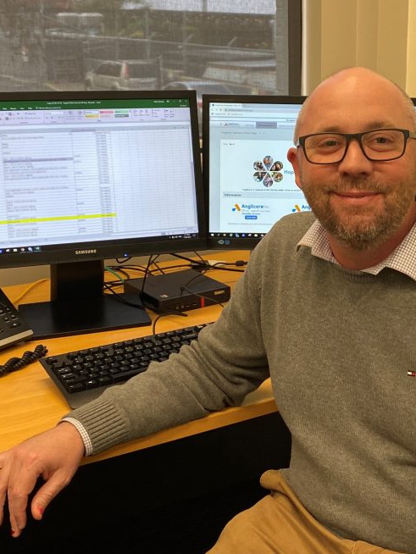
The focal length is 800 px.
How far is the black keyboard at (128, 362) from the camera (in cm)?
154.9
